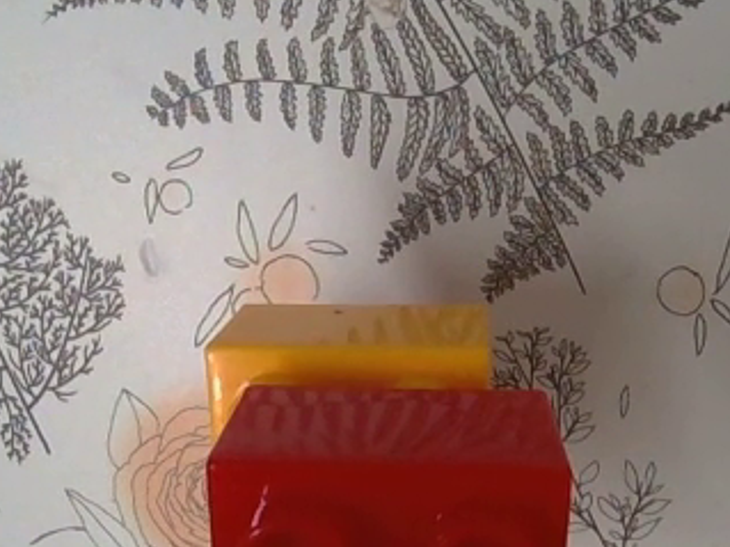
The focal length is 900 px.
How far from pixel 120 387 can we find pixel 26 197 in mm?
37

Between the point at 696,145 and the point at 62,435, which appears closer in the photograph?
the point at 696,145

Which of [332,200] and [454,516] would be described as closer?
[454,516]

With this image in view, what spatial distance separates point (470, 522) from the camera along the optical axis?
79mm

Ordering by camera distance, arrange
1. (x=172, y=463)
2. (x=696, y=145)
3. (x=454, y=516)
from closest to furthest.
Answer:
(x=454, y=516) → (x=696, y=145) → (x=172, y=463)

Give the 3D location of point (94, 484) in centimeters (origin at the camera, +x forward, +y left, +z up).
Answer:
(16.9, 5.2, -4.0)

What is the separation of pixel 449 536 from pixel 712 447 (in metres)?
0.09

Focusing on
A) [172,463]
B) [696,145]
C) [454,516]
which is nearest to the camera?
[454,516]

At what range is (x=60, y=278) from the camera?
161 millimetres

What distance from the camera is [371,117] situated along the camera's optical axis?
14.9 centimetres

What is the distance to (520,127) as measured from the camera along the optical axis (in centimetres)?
14.7

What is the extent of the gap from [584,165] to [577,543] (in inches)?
2.72

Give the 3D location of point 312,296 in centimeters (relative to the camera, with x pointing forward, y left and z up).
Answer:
(15.7, 0.9, -0.4)

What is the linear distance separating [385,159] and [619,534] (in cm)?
8.0

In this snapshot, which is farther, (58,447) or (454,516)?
(58,447)

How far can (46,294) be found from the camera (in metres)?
0.16

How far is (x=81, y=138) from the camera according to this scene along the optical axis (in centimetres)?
15.5

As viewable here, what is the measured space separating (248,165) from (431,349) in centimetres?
6.1

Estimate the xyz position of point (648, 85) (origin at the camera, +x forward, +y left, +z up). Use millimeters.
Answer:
(144, -45, 29)

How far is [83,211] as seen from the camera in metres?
0.16

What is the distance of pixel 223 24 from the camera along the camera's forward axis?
0.15 metres

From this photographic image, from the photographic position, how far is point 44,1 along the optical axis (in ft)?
0.49

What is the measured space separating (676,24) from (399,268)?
58 millimetres
